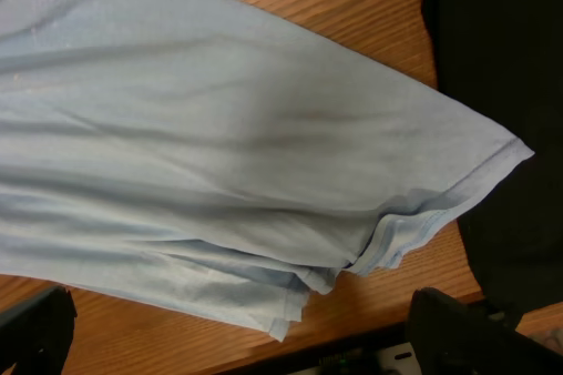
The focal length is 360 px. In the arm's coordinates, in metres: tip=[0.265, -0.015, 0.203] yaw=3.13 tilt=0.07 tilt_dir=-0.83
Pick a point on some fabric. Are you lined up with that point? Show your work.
Fabric: at (166, 156)
Spot straight below the gripper: (254, 120)
Error right in the picture: about -0.075 m
Error up in the picture: about -0.033 m
Picture right, in the arm's axes = (cos(yaw), sin(yaw)) = (cos(3.13), sin(3.13)) = (-1.000, 0.012)
Picture up, in the arm's axes = (-sin(yaw), cos(yaw)) = (-0.012, -1.000)
Move = error right * picture right + error up * picture up = -0.075 * (-1.000, 0.012) + (-0.033) * (-0.012, -1.000) = (0.075, 0.032) m
Target = tip + move = (0.265, -0.015) + (0.075, 0.032) = (0.340, 0.017) m
Distance to move = sqrt(0.075^2 + 0.032^2) = 0.082 m
Lined up (within 0.02 m)? 0.082 >= 0.02, so no
